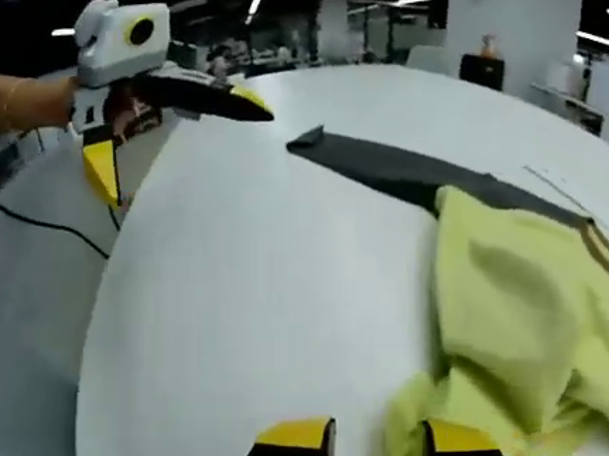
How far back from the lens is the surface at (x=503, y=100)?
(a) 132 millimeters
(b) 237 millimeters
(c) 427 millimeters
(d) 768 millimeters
(d) 768 millimeters
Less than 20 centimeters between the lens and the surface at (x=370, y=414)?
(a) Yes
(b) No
(a) Yes
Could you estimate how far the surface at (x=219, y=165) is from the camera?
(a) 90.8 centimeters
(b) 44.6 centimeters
(b) 44.6 centimeters
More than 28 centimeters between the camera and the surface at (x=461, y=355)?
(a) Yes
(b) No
(b) No
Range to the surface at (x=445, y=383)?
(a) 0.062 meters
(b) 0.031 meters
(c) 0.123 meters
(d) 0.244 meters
(c) 0.123 meters
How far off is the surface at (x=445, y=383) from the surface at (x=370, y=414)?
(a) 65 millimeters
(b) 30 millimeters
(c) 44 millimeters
(c) 44 millimeters
